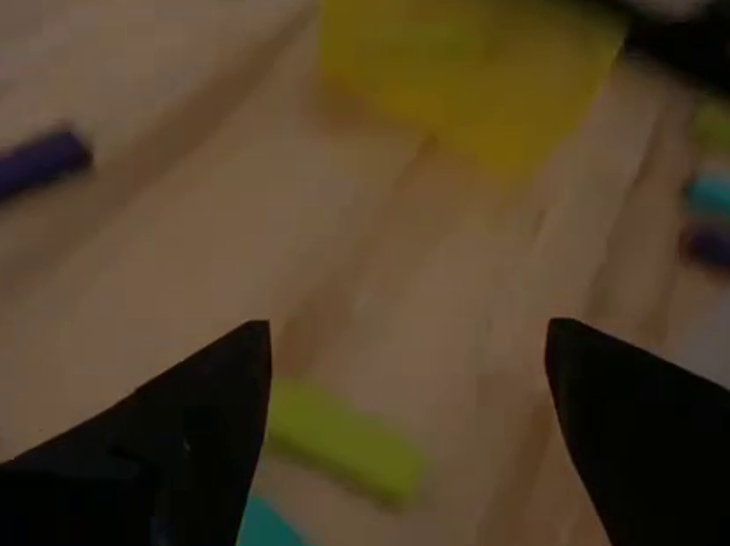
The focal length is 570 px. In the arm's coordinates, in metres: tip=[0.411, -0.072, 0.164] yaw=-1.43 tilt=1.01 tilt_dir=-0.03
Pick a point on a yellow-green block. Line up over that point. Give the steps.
Yellow-green block: at (344, 441)
Spot straight below the gripper: (283, 514)
Gap right in the picture ≈ 0.025 m
Gap up in the picture ≈ 0.031 m
Picture right, in the arm's axes = (cos(yaw), sin(yaw)) = (cos(-1.43), sin(-1.43)) = (0.140, -0.990)
Picture up, in the arm's axes = (-sin(yaw), cos(yaw)) = (0.990, 0.140)
Move = gap right × picture right + gap up × picture up = 0.025 × (0.140, -0.990) + 0.031 × (0.990, 0.140) = (0.034, -0.020) m
New position = tip + move = (0.411, -0.072) + (0.034, -0.020) = (0.445, -0.092) m
Distance to move = √(0.034² + (-0.020)²) = 0.039 m
Lined up before the move (within 0.02 m)? 0.039 ≥ 0.02, so no
